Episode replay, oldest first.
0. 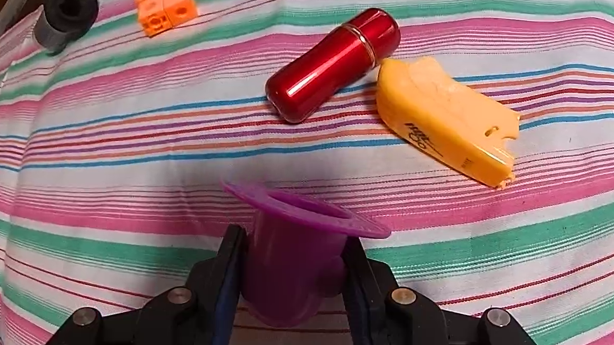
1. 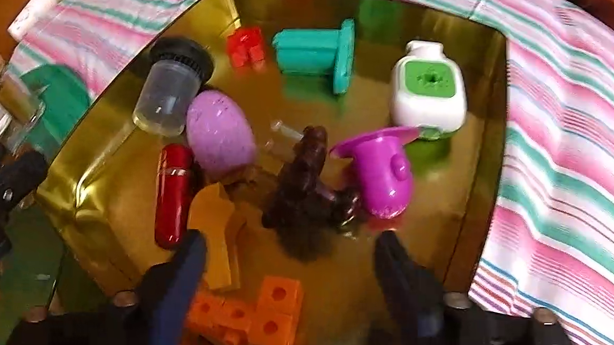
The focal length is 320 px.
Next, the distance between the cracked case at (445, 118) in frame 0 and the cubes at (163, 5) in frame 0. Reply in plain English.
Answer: Straight-line distance, the cracked case at (445, 118) in frame 0 to the cubes at (163, 5) in frame 0: 18.7 centimetres.
